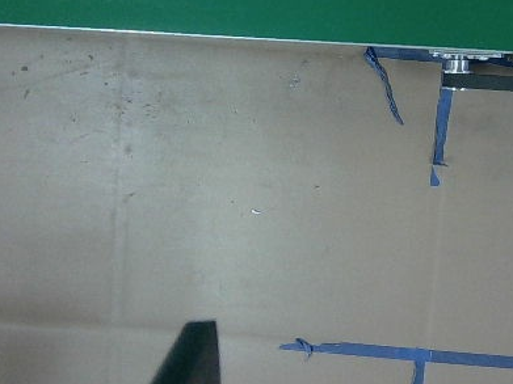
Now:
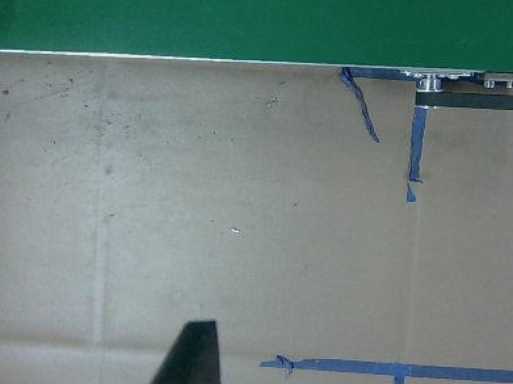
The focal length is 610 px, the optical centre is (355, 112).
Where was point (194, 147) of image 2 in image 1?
[215, 127]
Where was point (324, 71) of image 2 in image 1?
[347, 50]
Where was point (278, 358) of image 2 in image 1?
[298, 341]
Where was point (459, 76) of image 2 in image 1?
[489, 57]
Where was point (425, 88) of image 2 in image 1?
[453, 69]
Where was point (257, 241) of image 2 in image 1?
[278, 223]
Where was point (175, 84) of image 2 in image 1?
[196, 63]
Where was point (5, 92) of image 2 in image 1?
[25, 68]
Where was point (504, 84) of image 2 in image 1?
out of view
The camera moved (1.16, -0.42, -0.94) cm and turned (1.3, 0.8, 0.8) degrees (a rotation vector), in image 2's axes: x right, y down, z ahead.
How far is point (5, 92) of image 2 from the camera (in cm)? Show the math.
Match in image 1: (25, 68)
Lens distortion: small
Corrected for the turn = (25, 68) rotated by (-1.3, -0.8, -0.8) degrees = (14, 86)
Shift in x = 14 - 5 = 9 px, too small to triangulate
Estimated depth ≈ 48.5 cm
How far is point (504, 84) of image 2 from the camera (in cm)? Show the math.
Match in image 1: out of view, so can't triangulate
Estimated depth ≈ 42.6 cm
